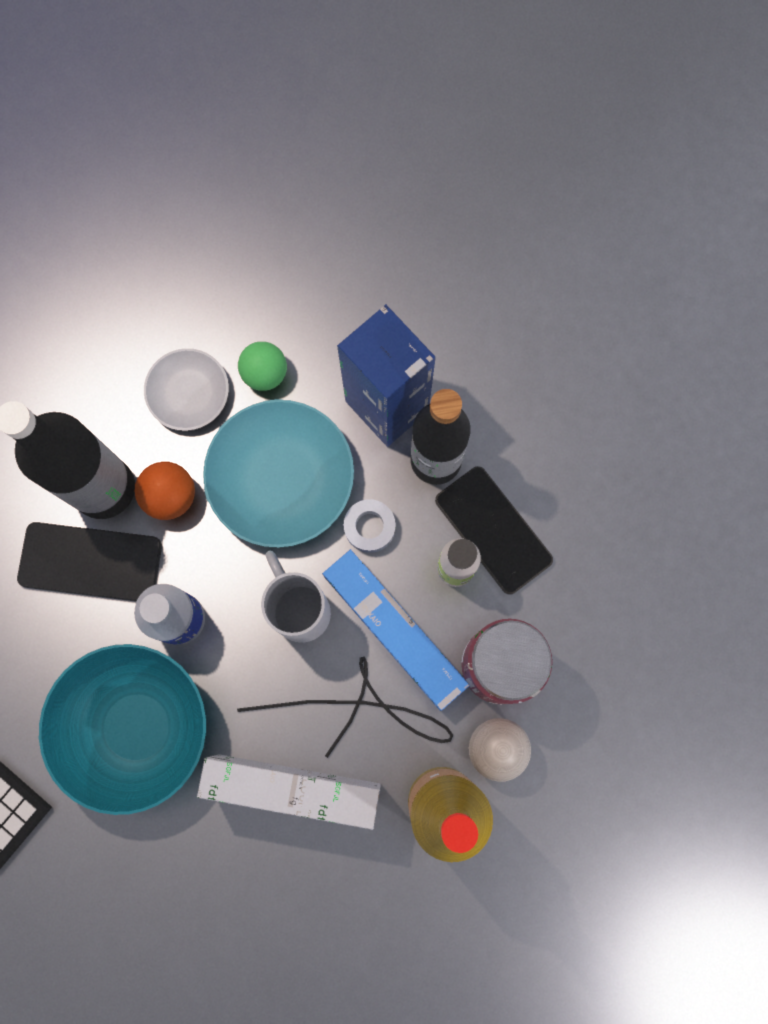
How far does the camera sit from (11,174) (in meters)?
1.31

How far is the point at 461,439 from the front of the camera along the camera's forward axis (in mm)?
1090

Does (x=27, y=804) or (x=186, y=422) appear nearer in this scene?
(x=27, y=804)

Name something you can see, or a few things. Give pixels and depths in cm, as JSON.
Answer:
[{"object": "bowl", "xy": [122, 729], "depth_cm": 118.6}]

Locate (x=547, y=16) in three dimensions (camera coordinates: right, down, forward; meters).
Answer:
(0.206, -0.624, 1.346)

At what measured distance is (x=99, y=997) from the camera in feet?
3.74

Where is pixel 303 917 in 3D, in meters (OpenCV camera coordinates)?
(-0.087, 0.437, 1.153)

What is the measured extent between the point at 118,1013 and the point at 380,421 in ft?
2.27

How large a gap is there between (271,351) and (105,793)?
0.52 meters

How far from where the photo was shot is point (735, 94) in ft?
4.35

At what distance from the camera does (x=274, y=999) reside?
1.14m

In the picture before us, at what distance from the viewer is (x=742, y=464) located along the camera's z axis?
4.068 feet

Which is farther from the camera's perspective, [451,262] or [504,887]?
[451,262]

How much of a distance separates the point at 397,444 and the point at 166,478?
0.27 metres

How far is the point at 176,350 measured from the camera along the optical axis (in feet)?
4.10

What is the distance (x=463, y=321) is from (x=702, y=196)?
1.094ft

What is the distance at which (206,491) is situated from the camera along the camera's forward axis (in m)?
1.21
